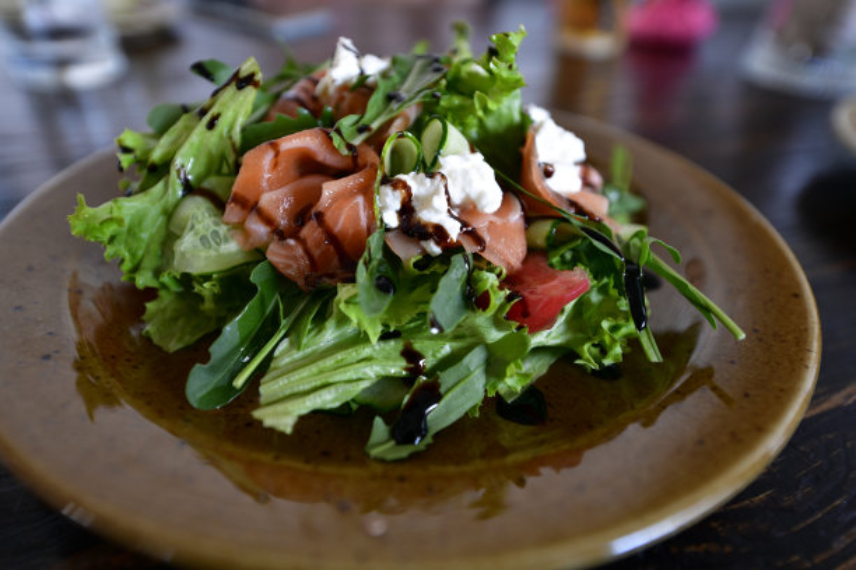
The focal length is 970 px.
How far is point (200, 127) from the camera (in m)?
0.304
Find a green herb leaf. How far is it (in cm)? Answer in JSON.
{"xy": [242, 340], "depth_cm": 28.0}
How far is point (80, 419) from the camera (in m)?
0.247
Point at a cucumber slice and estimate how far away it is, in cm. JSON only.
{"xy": [204, 239], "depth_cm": 28.9}
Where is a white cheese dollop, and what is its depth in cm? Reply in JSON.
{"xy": [442, 201], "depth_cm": 27.9}
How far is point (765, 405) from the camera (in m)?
0.260
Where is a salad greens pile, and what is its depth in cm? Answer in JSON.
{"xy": [388, 295], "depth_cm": 26.9}
